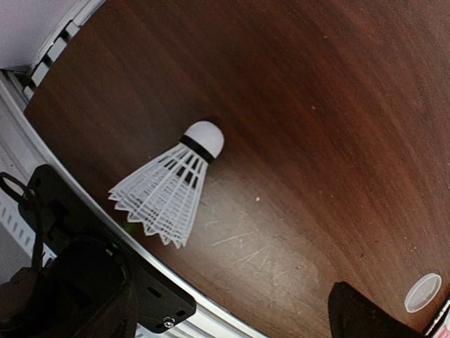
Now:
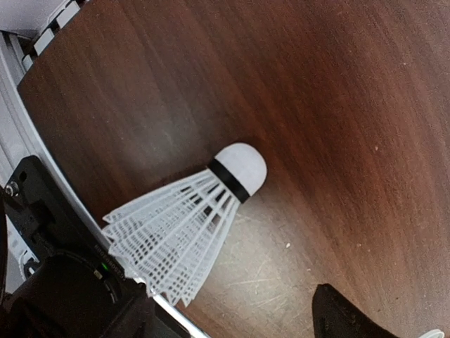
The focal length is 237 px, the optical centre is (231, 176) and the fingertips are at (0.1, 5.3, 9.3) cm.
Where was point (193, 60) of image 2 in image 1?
[159, 69]
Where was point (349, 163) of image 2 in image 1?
[292, 124]
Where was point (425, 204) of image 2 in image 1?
[374, 149]
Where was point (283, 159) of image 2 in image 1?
[238, 129]
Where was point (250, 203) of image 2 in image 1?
[218, 167]
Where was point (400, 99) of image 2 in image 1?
[326, 65]
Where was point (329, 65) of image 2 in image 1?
[260, 51]
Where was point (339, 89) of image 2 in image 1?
[271, 68]
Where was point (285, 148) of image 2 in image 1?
[238, 120]
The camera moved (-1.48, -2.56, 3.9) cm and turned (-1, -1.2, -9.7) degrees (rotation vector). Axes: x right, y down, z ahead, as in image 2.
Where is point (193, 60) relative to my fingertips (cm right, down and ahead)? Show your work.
Same point in image 1: (159, 69)
Lens distortion: too large to triangulate
Depth by eye ≈ 11.5 cm
Right of the camera ≈ -2.0 cm
Down from the camera ≈ -6.2 cm
Offset = (right, down, depth) − fingertips = (-2.0, -6.2, 11.5) − (0.1, 5.3, 9.3) = (-2.1, -11.5, 2.2) cm
If I closed now, would that point be between the fingertips? no
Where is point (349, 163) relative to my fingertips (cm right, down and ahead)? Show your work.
Same point in image 1: (292, 124)
Lens distortion: too large to triangulate
Depth by eye ≈ 12.8 cm
Right of the camera ≈ 7.0 cm
Down from the camera ≈ -0.7 cm
Offset = (right, down, depth) − fingertips = (7.0, -0.7, 12.8) − (0.1, 5.3, 9.3) = (6.9, -6.0, 3.5) cm
If I closed now, would that point be between the fingertips? no
